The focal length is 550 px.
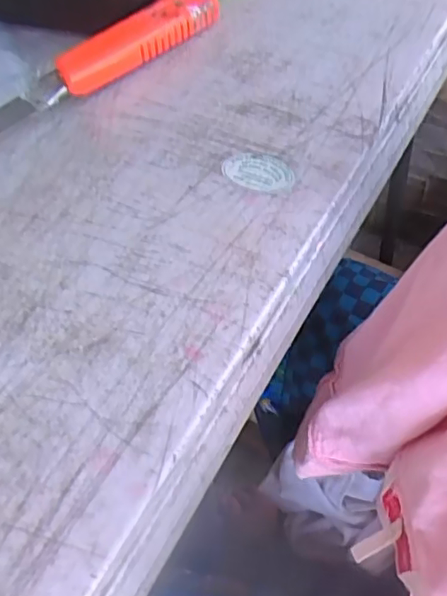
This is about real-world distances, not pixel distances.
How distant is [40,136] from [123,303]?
137mm

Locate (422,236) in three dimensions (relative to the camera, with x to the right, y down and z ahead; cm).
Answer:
(39.7, -12.3, 107.9)

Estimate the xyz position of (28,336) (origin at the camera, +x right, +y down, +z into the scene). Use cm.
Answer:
(-8.4, 1.7, 24.9)

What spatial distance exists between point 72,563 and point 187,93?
0.260 meters

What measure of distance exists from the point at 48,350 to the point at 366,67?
246mm

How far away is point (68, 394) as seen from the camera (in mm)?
231

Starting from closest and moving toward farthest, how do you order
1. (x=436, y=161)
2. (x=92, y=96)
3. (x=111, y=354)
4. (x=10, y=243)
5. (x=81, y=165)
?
(x=111, y=354) < (x=10, y=243) < (x=81, y=165) < (x=92, y=96) < (x=436, y=161)

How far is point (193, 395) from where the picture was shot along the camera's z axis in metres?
0.226

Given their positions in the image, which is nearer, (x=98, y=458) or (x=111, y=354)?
(x=98, y=458)

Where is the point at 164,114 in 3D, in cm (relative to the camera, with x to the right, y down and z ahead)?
(-3.3, -10.6, 33.0)

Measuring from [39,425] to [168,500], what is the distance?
5.9 centimetres

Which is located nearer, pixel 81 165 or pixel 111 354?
pixel 111 354

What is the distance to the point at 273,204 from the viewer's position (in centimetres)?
28.1

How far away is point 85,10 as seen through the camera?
15.21 inches

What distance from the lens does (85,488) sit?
0.209 m

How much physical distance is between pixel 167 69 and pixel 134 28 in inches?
1.16

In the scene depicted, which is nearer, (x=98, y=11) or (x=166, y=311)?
(x=166, y=311)

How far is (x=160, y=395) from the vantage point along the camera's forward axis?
0.743 feet

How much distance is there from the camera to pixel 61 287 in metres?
0.263

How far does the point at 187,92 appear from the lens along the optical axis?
33.9 cm

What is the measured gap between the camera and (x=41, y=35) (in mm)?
393

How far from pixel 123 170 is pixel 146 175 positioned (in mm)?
14

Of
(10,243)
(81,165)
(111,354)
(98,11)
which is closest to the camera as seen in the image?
(111,354)
